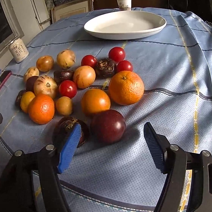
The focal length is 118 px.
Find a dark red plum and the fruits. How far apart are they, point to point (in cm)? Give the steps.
Dark red plum: at (108, 128), depth: about 11.4 cm
Fruits: at (83, 86), depth: about 18.6 cm
Gap in the image plane: about 6.3 cm
Depth gap = 18.6 - 11.4 = 7.2 cm
Distance = sqrt(gap in the image plane^2 + depth gap^2) = sqrt(6.3^2 + 7.2^2) = 9.6 cm
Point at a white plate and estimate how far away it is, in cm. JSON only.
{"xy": [125, 25], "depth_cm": 34.6}
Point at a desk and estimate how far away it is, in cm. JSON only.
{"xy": [197, 71], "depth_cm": 17.7}
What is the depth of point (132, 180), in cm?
9.7
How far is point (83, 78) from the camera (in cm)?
18.1
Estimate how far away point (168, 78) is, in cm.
18.3
